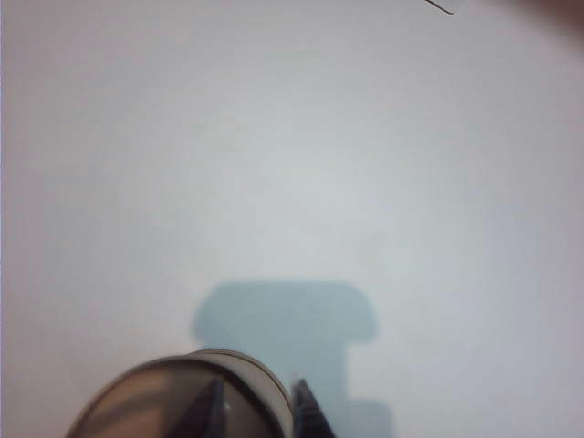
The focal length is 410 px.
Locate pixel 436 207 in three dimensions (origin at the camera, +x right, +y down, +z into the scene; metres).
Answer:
(0.079, -0.006, 0.235)

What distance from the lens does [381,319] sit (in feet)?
0.681

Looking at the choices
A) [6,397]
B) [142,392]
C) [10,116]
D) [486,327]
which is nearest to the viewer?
[142,392]

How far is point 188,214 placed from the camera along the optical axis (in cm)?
21.9

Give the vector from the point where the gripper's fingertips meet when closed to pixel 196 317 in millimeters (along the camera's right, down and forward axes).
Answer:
(-39, 11, 104)

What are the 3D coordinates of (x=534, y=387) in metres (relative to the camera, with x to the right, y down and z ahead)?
(0.115, 0.082, 0.202)

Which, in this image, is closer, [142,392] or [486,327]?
[142,392]

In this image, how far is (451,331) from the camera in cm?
20.9

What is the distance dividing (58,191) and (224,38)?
13.7 centimetres

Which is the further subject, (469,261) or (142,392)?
(469,261)

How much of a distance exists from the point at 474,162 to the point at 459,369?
11.9 cm

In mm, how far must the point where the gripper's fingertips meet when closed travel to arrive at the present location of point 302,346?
107

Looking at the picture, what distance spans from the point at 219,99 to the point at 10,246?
135 mm

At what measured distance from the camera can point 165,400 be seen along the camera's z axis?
10.1 centimetres

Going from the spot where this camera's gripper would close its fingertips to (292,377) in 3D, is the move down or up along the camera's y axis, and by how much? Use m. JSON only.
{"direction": "down", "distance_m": 0.037}

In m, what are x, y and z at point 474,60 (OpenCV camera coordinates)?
(0.119, -0.106, 0.280)

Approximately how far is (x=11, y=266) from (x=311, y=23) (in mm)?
228

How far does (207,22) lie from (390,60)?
0.122 meters

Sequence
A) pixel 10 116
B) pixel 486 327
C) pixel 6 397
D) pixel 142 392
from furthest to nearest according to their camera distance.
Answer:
pixel 10 116 → pixel 486 327 → pixel 6 397 → pixel 142 392

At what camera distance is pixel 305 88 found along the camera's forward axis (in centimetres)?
25.9

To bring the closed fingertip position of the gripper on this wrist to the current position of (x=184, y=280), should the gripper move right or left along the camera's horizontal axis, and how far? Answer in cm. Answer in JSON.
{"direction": "left", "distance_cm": 4.7}

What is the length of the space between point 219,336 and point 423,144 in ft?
0.526

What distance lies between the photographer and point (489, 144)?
25.5cm

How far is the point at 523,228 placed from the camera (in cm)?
23.5

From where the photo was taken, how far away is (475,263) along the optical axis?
0.735 feet

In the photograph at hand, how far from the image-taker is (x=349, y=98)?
259mm
